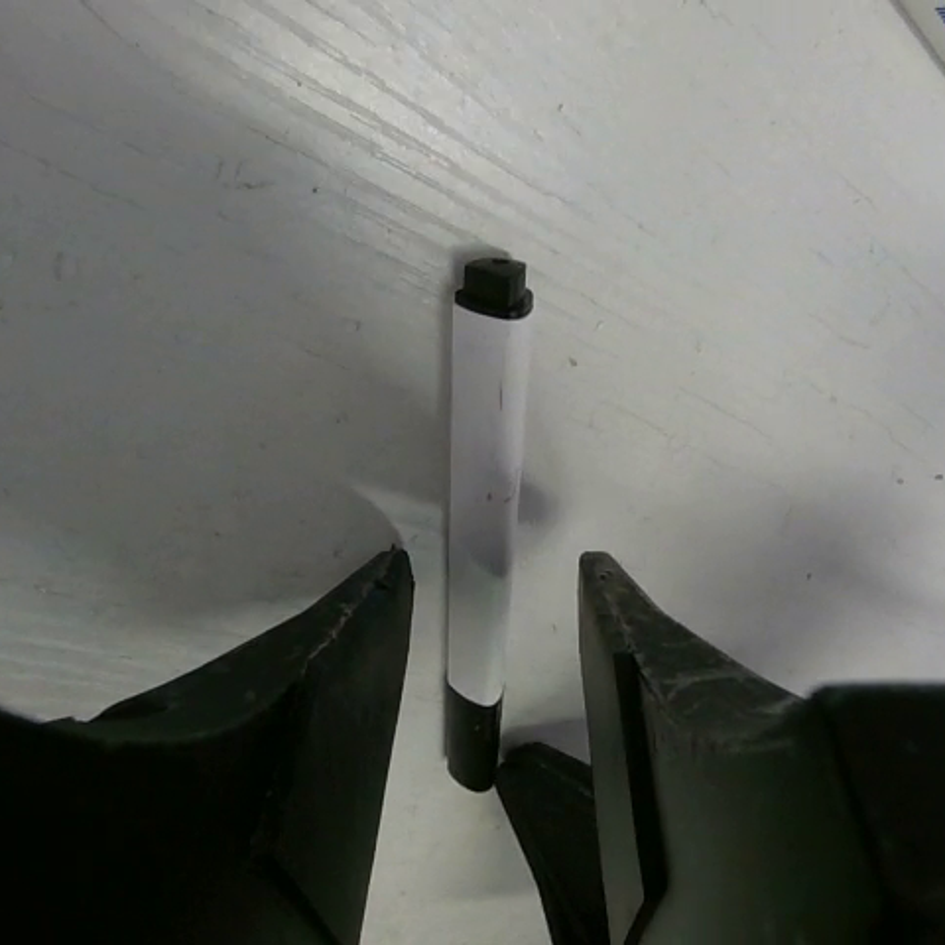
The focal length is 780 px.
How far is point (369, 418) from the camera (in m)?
0.132
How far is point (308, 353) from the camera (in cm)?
12.2
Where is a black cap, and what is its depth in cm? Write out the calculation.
Location: (497, 294)
Edge pixels: (464, 280), (530, 293)
Span in the image = √((530 − 464)² + (293 − 280)²) = 67 px
True span ≈ 1.1 cm
Depth = focal length × true span ÷ span in the image = 780 × 1.1 ÷ 67 = 12.8 cm
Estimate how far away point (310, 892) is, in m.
0.083
